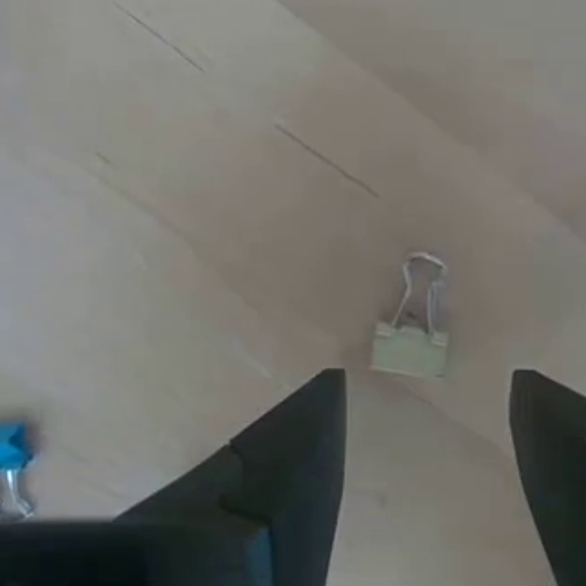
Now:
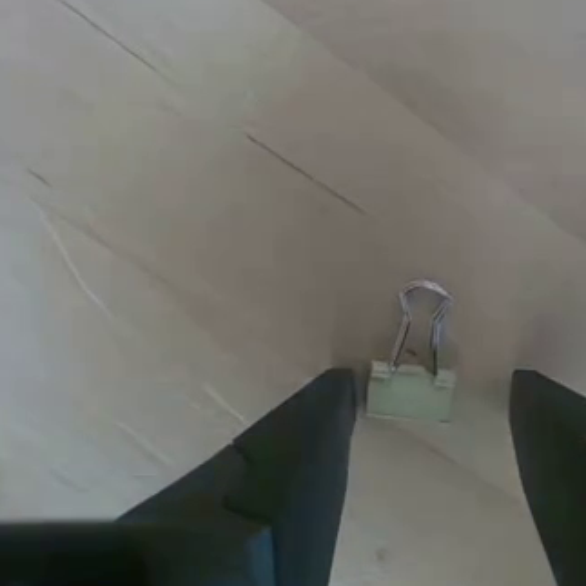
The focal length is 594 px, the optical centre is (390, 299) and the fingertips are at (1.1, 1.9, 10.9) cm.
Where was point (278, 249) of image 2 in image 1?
[301, 227]
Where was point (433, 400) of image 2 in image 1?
[430, 356]
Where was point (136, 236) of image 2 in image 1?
[183, 214]
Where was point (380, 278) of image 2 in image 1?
[386, 252]
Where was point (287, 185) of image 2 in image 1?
[310, 171]
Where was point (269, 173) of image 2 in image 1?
[294, 160]
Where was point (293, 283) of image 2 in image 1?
[313, 256]
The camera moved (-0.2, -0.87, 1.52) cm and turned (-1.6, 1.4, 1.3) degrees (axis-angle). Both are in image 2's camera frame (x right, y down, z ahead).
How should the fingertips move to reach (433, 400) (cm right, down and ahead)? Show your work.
In image 1: (430, 356)
Lens distortion: small
Corrected for the turn = (430, 356) rotated by (1.6, -1.4, -1.3) degrees = (416, 338)
Parallax in y = 338 - 400 = -62 px
Pixels from centre = 338 - 299 = 39 px
Depth = (focal length × move down - pixels from centre × move ahead) / parallax = (594 × (-0.87) - 39 × 1.52) / (-62) = (-516.78 - 59.28) / (-62) = -576.06 / (-62) = 9.3 cm
Right of the camera = (x - centre x) × depth / focal length = (433 - 390) × 9.3 / 594 = 0.7 cm
Down from the camera = (y - centre y) × depth / focal length = (400 - 299) × 9.3 / 594 = 1.6 cm
Offset = (right, down, depth) - fingertips = (0.7, 1.6, 9.3) - (1.1, 1.9, 10.9) = (-0.4, -0.3, -1.6) cm
Between the fingers? yes
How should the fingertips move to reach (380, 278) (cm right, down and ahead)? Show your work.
In image 1: (386, 252)
Lens distortion: small
Corrected for the turn = (386, 252) rotated by (1.6, -1.4, -1.3) degrees = (370, 236)
Parallax in y = 236 - 278 = -42 px
Pixels from centre = 236 - 299 = -63 px
Depth = (focal length × move down - pixels from centre × move ahead) / parallax = (594 × (-0.87) - (-63) × 1.52) / (-42) = (-516.78 - (-95.76)) / (-42) = -421.02 / (-42) = 10.0 cm
Right of the camera = (x - centre x) × depth / focal length = (380 - 390) × 10.0 / 594 = -0.2 cm
Down from the camera = (y - centre y) × depth / focal length = (278 - 299) × 10.0 / 594 = -0.4 cm
Offset = (right, down, depth) - fingertips = (-0.2, -0.4, 10.0) - (1.1, 1.9, 10.9) = (-1.3, -2.3, -0.9) cm
Between the fingers? no
